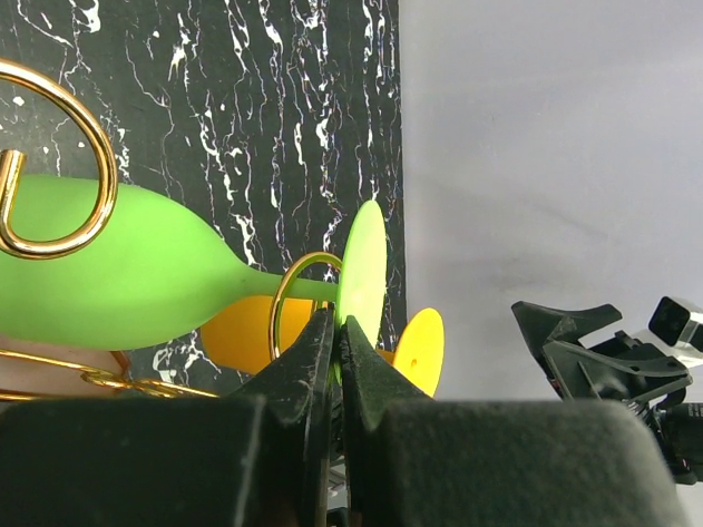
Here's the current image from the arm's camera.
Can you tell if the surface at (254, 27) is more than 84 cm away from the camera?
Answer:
No
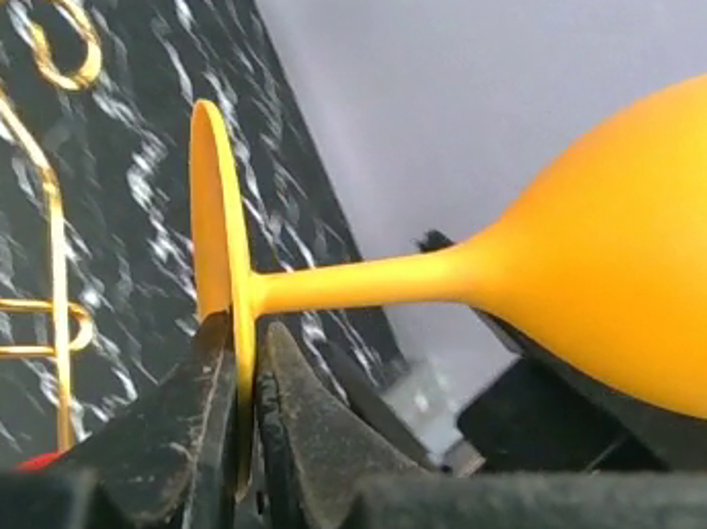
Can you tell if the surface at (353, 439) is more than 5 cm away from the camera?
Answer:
Yes
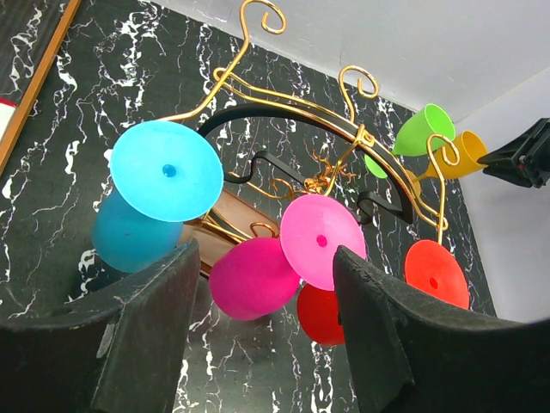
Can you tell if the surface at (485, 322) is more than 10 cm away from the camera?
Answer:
No
